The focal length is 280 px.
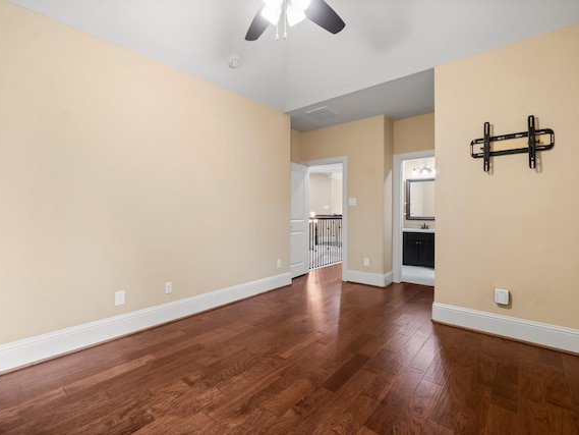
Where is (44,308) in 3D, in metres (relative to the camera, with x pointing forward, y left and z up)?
(2.16, 1.98, -0.73)

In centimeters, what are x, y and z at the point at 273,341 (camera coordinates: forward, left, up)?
(254, 16, -113)

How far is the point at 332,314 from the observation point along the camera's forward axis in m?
3.27

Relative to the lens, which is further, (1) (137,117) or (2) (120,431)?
(1) (137,117)

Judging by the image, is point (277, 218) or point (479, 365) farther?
point (277, 218)

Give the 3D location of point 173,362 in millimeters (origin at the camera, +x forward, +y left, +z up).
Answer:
(2178, 927, -1147)

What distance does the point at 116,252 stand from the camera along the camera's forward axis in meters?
2.57

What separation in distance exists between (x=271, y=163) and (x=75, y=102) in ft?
8.14

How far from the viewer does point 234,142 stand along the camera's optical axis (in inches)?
145

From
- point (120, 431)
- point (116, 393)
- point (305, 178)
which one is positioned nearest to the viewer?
point (120, 431)

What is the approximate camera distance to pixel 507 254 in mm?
2741

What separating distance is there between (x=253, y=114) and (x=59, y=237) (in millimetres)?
2731

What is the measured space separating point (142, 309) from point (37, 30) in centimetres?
255

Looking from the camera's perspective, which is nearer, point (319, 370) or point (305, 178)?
point (319, 370)

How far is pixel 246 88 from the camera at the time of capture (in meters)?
3.67

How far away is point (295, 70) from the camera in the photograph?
145 inches

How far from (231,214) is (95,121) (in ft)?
5.80

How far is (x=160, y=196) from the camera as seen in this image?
2910 millimetres

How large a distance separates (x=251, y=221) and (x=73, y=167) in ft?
7.07

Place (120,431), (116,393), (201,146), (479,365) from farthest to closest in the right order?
(201,146)
(479,365)
(116,393)
(120,431)

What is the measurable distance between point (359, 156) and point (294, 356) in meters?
3.39

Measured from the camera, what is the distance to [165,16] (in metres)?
2.56

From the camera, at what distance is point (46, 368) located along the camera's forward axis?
2.04 metres
